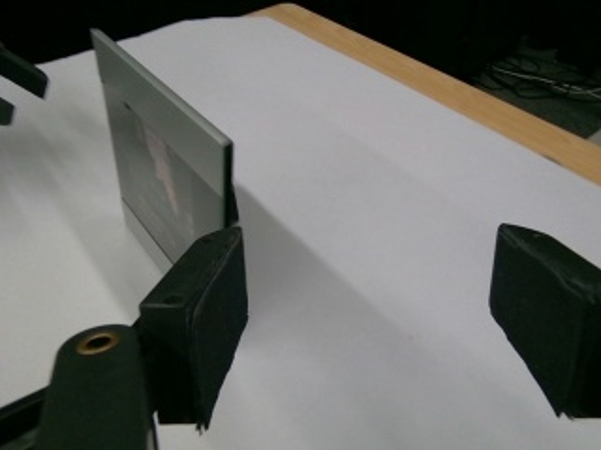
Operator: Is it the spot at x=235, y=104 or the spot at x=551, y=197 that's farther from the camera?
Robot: The spot at x=235, y=104.
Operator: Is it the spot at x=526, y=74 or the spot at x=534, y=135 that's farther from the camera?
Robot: The spot at x=526, y=74.
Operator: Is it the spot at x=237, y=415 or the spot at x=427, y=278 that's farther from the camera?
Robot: The spot at x=427, y=278.
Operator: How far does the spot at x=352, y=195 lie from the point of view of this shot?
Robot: Approx. 379 millimeters.
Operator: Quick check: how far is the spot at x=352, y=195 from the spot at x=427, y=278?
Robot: Approx. 107 millimeters.
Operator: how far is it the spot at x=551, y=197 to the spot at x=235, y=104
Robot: Approx. 353 millimeters.
